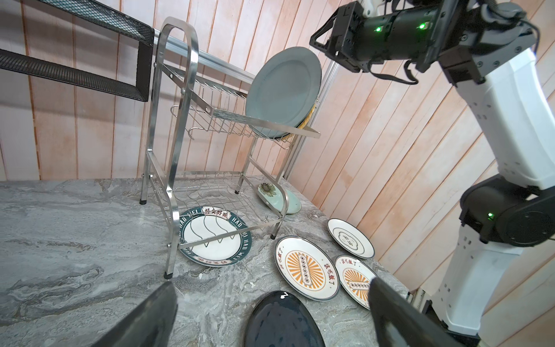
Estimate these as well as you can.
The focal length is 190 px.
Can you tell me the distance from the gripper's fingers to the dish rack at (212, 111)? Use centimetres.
Looks like 24.3 centimetres.
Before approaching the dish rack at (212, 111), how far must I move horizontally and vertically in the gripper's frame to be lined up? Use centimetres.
Go 8.0 centimetres to the left and 4.4 centimetres up.
